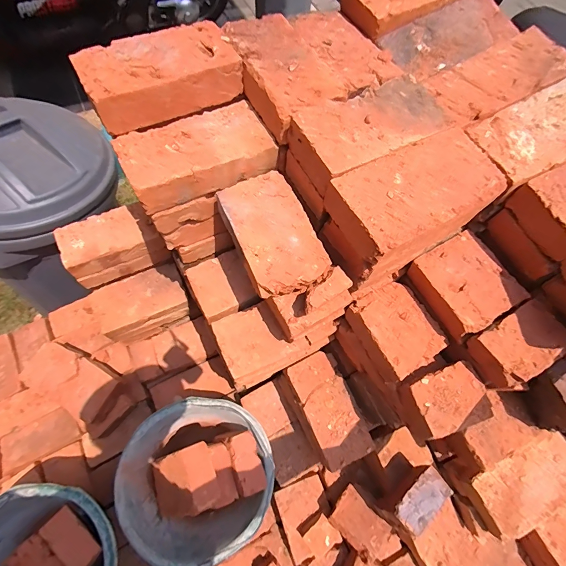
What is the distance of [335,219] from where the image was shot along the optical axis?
1.302ft

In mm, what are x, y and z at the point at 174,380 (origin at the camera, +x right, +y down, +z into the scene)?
(-274, 247, 831)

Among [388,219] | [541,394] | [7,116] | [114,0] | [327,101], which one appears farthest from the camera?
[114,0]

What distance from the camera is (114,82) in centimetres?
38.2

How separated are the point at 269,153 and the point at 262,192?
5.3 cm

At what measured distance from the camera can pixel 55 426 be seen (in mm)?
754

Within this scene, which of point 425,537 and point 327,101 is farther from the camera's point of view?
point 425,537

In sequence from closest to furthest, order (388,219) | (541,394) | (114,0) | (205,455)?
(388,219) → (541,394) → (205,455) → (114,0)

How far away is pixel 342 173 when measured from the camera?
1.219ft

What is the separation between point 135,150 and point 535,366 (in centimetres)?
55.8

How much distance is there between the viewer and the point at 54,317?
2.853 feet

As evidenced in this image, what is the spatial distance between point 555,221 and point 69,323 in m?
1.021

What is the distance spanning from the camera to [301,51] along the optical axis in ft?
1.456

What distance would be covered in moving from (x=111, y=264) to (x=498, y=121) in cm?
69.2

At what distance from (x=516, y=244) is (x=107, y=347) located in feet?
2.844

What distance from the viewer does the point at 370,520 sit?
59.0 cm

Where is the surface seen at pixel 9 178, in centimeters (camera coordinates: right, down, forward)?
(-59.5, -22.7, 71.5)

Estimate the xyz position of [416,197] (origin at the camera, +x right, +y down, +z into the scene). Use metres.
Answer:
(0.149, -0.095, 0.366)

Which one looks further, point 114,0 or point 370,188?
point 114,0

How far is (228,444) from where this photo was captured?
0.601 metres

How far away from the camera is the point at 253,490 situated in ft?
1.897

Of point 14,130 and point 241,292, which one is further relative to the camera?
point 14,130

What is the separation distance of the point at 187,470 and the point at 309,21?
72.4cm
